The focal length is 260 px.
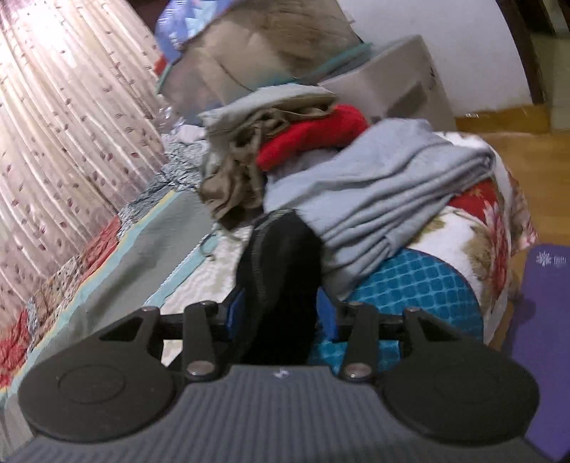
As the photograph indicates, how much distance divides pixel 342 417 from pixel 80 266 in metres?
1.348

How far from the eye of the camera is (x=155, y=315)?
0.081 m

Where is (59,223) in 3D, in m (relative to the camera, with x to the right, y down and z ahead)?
(-1.257, -0.036, 1.136)

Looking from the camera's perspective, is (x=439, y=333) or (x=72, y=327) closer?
(x=439, y=333)

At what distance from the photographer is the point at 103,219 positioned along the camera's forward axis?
130.5 cm

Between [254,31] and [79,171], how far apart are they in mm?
1242

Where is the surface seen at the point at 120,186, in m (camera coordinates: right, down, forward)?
(-0.927, -0.254, 1.344)

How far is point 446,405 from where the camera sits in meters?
0.038

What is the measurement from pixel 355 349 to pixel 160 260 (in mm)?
703

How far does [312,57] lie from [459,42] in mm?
914

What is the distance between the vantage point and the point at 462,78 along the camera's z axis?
38.68 inches

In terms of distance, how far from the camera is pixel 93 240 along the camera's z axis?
1.212 m

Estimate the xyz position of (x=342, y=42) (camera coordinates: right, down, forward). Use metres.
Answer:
(0.224, -0.672, 0.763)

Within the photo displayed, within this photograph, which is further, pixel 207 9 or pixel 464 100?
pixel 464 100

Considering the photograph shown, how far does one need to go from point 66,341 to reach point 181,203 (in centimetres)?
61.5

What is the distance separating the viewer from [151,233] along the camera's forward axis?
73.4cm

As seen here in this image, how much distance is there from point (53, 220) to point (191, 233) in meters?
1.151

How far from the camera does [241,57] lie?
62.1 cm

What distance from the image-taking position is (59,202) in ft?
3.686

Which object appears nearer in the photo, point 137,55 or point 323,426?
point 323,426

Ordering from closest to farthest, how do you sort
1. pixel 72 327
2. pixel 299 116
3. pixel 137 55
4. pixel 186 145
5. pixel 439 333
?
pixel 439 333 → pixel 299 116 → pixel 72 327 → pixel 186 145 → pixel 137 55

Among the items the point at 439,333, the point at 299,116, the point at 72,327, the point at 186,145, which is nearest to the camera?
the point at 439,333

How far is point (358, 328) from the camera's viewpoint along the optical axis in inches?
3.02
